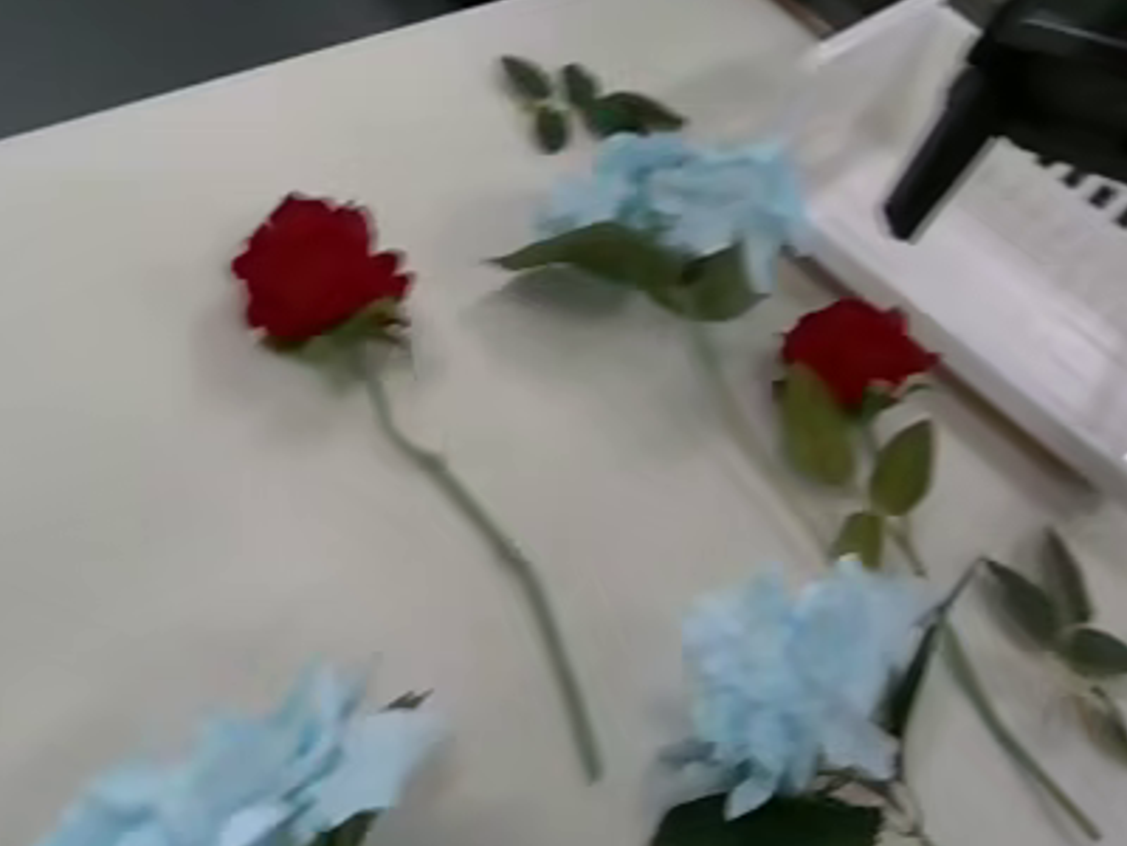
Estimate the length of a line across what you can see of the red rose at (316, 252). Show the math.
Physical span ≈ 6.3 cm
Opposite edges: (305, 198), (332, 328)
Apparent span = √((332 − 305)² + (328 − 198)²) = 133 px
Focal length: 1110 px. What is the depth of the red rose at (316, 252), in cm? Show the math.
Distance from the camera = focal length × physical span ÷ apparent span = 1110 × 6.3 ÷ 133 = 52.6 cm
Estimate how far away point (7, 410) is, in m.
0.481
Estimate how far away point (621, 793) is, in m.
0.465
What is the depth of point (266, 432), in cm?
52.2
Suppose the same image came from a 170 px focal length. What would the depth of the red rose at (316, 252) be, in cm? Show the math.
Distance from the camera = focal length × physical span ÷ apparent span = 170 × 6.3 ÷ 133 = 8.1 cm
